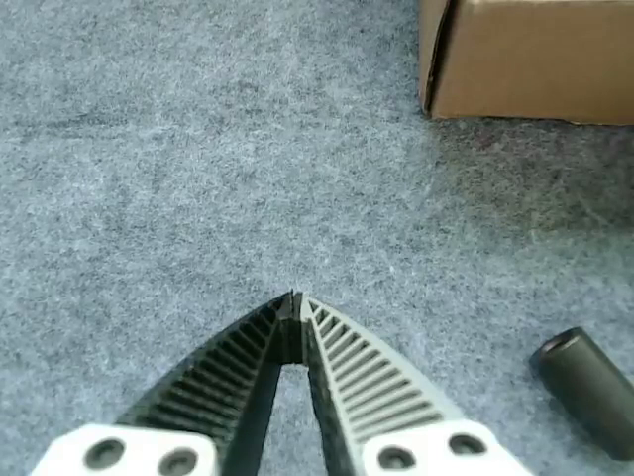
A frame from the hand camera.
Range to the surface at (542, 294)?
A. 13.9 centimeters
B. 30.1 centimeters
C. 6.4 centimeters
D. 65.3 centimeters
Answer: A
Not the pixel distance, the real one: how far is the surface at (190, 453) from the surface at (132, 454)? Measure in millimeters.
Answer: 9 millimeters
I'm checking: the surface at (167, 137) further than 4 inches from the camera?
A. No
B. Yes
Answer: B
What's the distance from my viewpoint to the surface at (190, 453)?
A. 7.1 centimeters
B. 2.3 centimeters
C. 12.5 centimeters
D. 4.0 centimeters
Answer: A
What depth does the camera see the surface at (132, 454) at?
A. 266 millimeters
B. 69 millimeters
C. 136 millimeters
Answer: B
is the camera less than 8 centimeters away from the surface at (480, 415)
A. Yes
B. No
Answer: B
